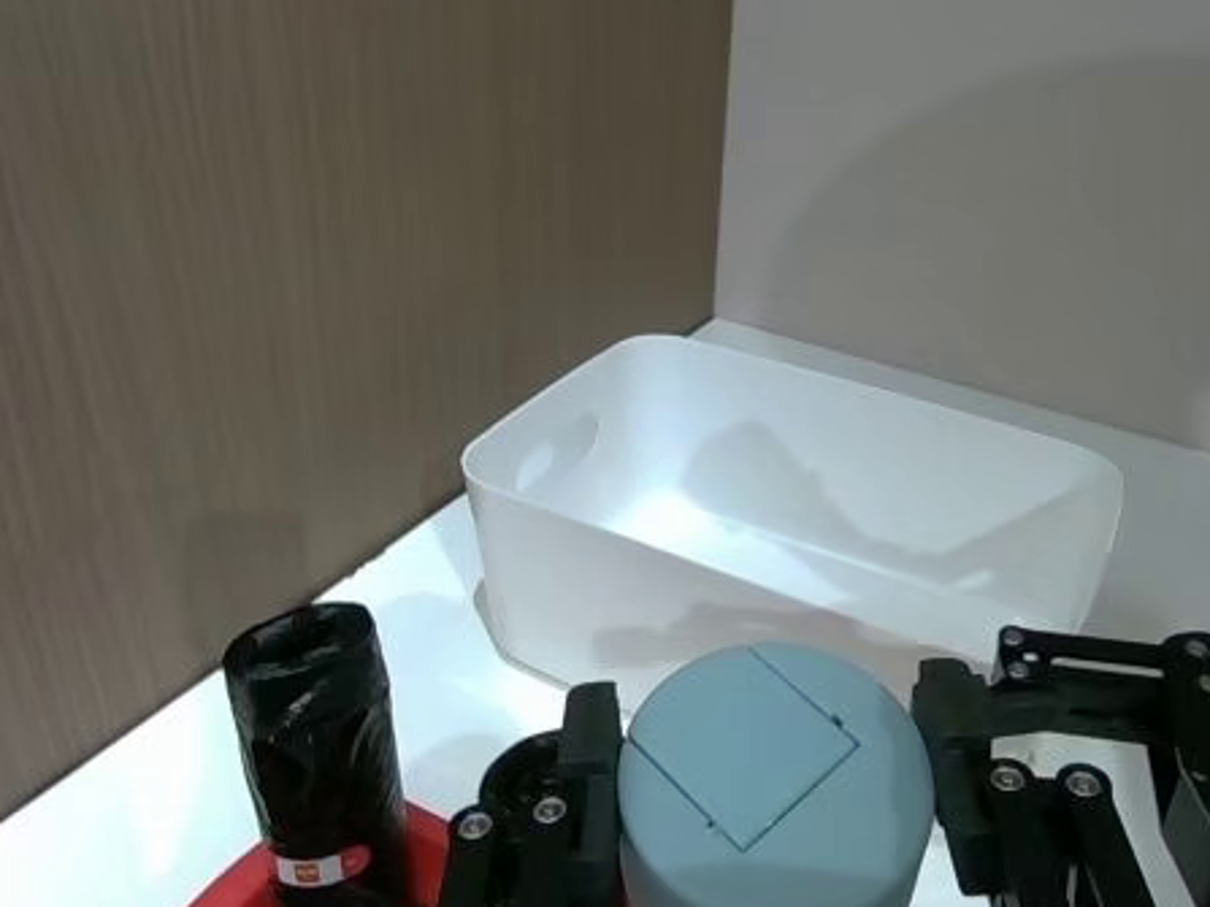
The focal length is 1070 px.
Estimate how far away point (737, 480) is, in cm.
66.3
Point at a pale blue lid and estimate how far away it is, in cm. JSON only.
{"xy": [772, 791], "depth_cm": 16.5}
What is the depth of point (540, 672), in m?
0.545
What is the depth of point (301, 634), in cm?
33.4
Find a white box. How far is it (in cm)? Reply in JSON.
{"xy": [778, 515], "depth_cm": 65.9}
